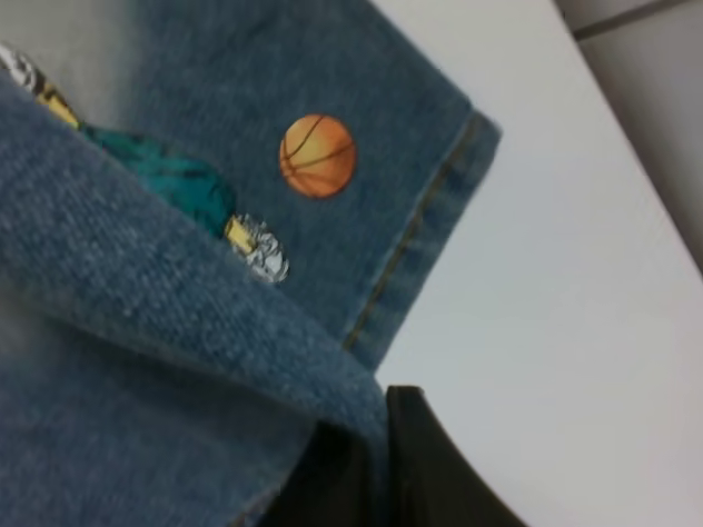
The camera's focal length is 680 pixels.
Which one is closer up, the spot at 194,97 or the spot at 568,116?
Of the spot at 194,97 and the spot at 568,116, nearest the camera position is the spot at 194,97.
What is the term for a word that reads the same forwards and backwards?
Such a word is called a palindrome.
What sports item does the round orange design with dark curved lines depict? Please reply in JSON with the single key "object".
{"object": "basketball"}
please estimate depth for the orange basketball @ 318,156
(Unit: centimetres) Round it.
By my estimate, the orange basketball @ 318,156 is 24 cm from the camera.
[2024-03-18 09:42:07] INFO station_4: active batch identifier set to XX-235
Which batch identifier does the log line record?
The identifier is XX-235.
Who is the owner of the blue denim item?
The photo does not show who owns the blue denim item, so I cannot tell.
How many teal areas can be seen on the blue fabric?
There is one teal area visible on the blue fabric.
